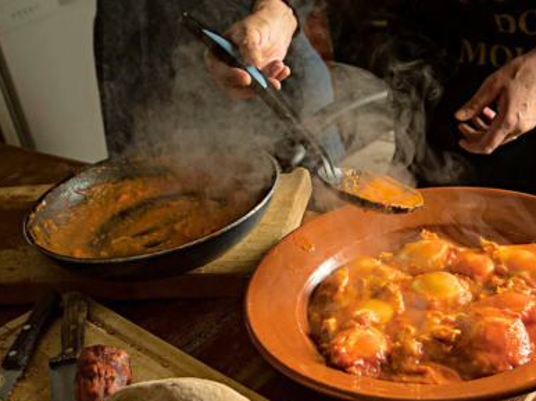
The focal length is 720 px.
I'd like to know the distance between the metal serving spoon @ <328, 171> and pixel <431, 228>. Give it in centimeters. Return JSON.
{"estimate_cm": 12.4}
Could you estimate how far pixel <340, 282> is from the camera? Give it in centimeters. Return JSON.
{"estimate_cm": 68.4}
What is the direct line distance between pixel <406, 18> and pixel <532, 63>? Give it in centimeters. Return JSON.
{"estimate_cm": 27.8}
